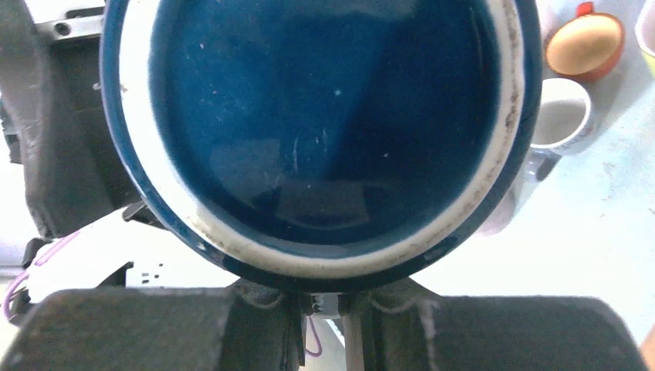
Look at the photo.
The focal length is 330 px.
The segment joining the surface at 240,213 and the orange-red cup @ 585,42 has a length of 41.7cm.
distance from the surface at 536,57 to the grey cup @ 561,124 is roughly 33.3cm
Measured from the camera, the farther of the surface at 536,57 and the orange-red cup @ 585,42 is the orange-red cup @ 585,42.
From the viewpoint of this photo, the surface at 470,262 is 43.7cm away.
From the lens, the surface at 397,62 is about 7.7cm away.
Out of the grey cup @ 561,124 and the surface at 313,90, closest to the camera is the surface at 313,90.
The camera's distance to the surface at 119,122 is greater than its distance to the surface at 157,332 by 3.8cm.
